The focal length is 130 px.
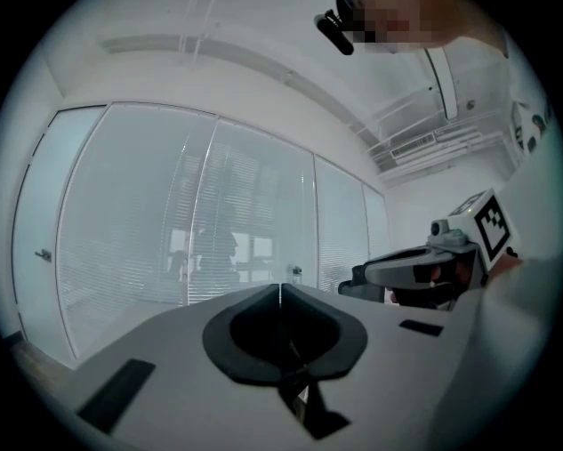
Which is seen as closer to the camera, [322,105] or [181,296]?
[181,296]

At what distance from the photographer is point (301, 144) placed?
1.36m

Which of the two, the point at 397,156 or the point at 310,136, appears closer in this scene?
the point at 310,136

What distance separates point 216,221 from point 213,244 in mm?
154

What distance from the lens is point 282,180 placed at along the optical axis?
1168 mm

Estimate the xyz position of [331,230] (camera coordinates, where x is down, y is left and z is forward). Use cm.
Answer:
(5.9, -53.8, 139.8)

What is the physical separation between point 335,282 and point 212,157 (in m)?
1.63

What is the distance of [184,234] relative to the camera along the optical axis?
2.383 feet

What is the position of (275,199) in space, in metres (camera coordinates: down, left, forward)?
(-0.216, 0.052, 1.100)

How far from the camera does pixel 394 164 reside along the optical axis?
7.709 ft

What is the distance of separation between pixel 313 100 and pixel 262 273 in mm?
2632

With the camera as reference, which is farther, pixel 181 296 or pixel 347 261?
pixel 347 261

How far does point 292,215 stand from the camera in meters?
1.16

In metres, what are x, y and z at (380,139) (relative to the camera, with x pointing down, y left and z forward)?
(-1.771, -2.033, 2.095)

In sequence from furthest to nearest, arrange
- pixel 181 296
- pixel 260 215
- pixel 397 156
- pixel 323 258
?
pixel 397 156 → pixel 323 258 → pixel 260 215 → pixel 181 296

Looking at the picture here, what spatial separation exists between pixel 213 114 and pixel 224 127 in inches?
7.33

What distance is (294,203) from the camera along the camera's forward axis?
1199 mm

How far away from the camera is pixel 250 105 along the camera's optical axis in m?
1.10

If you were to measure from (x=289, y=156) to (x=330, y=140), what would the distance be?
0.95 meters

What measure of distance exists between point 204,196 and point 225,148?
43.6 centimetres

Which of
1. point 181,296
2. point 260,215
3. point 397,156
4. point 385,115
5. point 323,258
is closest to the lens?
point 181,296

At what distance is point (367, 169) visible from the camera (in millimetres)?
2246

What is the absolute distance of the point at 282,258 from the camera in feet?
3.44
